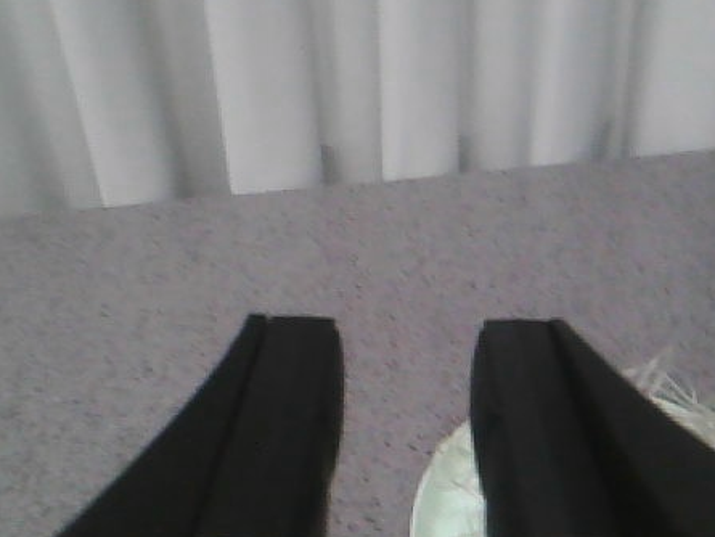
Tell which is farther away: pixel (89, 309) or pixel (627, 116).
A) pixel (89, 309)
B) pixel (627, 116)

B

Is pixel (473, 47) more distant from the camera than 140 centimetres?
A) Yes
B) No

B

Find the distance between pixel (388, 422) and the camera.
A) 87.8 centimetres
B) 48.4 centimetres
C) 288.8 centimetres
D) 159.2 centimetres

B

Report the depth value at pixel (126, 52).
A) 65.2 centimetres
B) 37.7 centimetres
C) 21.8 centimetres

A

